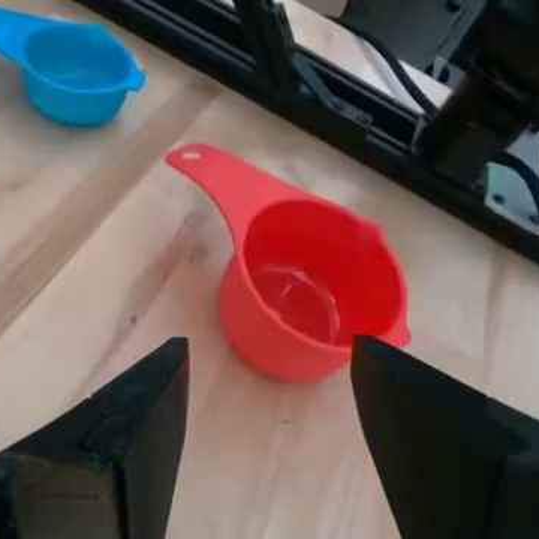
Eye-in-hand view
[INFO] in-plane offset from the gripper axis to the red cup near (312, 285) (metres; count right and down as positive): 0.040, 0.047
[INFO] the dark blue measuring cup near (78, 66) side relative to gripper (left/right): left
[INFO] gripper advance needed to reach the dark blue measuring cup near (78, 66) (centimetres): 23.7
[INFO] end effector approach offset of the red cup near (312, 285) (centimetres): 15.8
